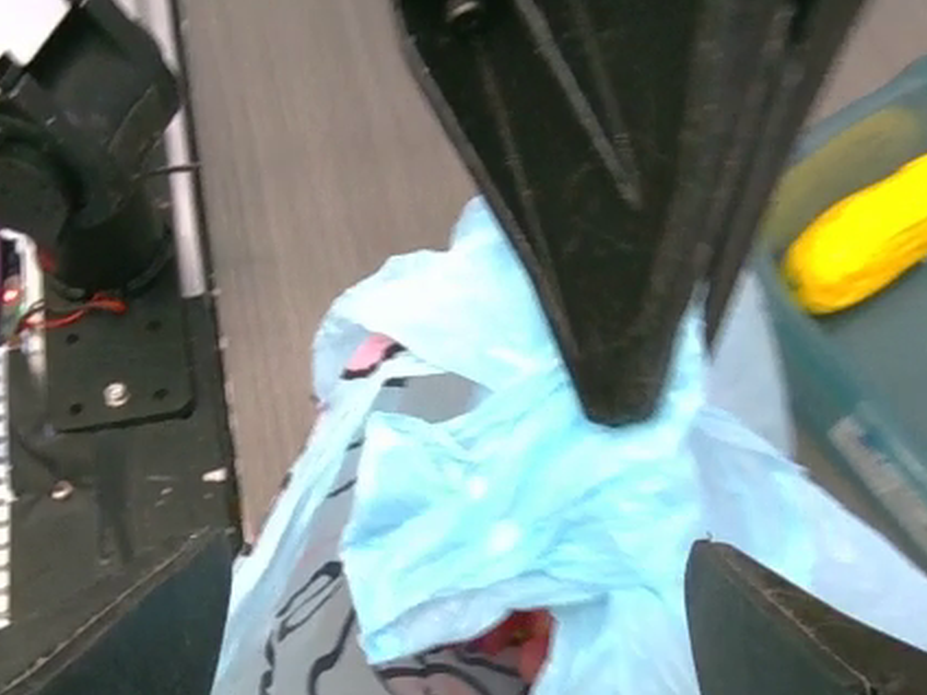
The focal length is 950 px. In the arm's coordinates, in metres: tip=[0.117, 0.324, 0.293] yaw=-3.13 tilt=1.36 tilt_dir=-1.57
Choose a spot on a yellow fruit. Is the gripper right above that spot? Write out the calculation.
Yellow fruit: at (882, 228)
Where the gripper would land: (443, 590)
Gap right in the picture ≈ 0.222 m
Gap up in the picture ≈ 0.261 m
Picture right, in the arm's axes = (cos(yaw), sin(yaw)) = (cos(-3.13), sin(-3.13)) = (-1.000, -0.012)
Picture up, in the arm's axes = (-sin(yaw), cos(yaw)) = (0.012, -1.000)
Move = gap right * picture right + gap up * picture up = 0.222 * (-1.000, -0.012) + 0.261 * (0.012, -1.000) = (-0.219, -0.264) m
New position = tip + move = (0.117, 0.324) + (-0.219, -0.264) = (-0.102, 0.060) m
Length of the move = sqrt((-0.219)^2 + (-0.264)^2) = 0.343 m
Lined up (within 0.02 m)? 0.343 >= 0.02, so no
